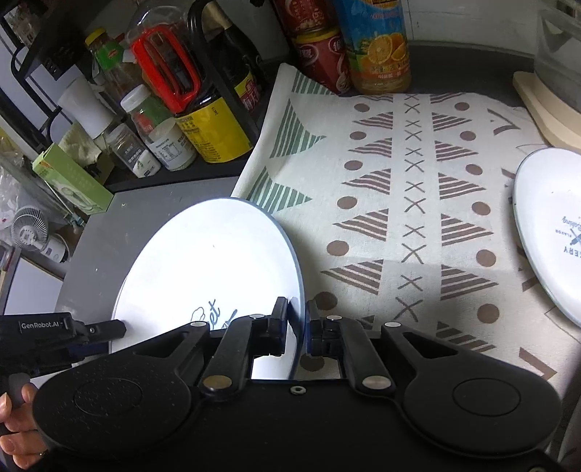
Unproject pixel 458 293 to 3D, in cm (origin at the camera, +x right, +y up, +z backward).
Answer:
(11.2, -3.8, -16.3)

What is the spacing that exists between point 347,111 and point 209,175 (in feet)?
0.596

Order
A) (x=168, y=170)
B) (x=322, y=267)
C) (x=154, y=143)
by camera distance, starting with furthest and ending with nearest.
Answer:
(x=168, y=170) → (x=154, y=143) → (x=322, y=267)

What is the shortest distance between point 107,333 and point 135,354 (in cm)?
16.4

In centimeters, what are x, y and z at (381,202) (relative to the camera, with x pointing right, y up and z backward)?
(7.0, 3.1, -21.9)

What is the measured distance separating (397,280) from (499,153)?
17.2 centimetres

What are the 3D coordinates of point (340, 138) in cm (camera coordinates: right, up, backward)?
(4.5, 10.9, -27.6)

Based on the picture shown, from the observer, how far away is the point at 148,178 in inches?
13.60

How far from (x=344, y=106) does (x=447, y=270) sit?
222 mm

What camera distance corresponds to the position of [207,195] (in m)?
0.307

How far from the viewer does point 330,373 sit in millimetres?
166

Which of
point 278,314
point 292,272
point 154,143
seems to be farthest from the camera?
point 154,143

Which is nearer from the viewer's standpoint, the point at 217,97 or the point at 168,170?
the point at 217,97

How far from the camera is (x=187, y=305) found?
206mm

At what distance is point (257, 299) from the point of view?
0.178 m

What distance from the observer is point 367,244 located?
20.5cm

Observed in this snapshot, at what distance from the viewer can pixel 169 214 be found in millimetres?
315

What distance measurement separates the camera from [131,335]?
0.618ft

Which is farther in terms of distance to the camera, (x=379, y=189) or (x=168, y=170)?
(x=168, y=170)

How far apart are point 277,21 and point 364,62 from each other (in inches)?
5.23

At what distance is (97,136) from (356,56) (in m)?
0.372

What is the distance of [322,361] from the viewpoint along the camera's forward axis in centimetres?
17.3

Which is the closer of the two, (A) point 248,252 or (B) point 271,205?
(A) point 248,252
